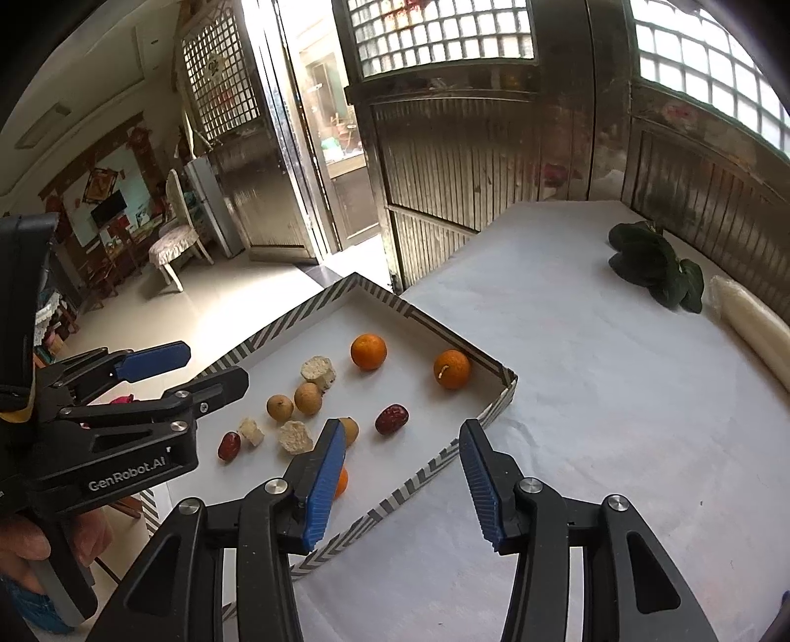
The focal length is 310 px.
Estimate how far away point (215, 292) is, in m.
2.04
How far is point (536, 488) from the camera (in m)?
0.07
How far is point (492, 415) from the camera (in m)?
0.22
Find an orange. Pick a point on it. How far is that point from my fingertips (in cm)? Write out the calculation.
Where the fingertips would meet: at (399, 434), depth ≈ 12.9 cm
Orange: at (369, 348), depth ≈ 27.5 cm
Forward = object depth − fingertip depth = 27.5 − 12.9 = 14.6 cm
Right of the fingertips ≈ -2.7 cm
Down from the fingertips ≈ -3.8 cm
Straight-line distance = √(forward² + right² + down²) = √(14.6² + (-2.7)² + (-3.8)²) = 15.3 cm
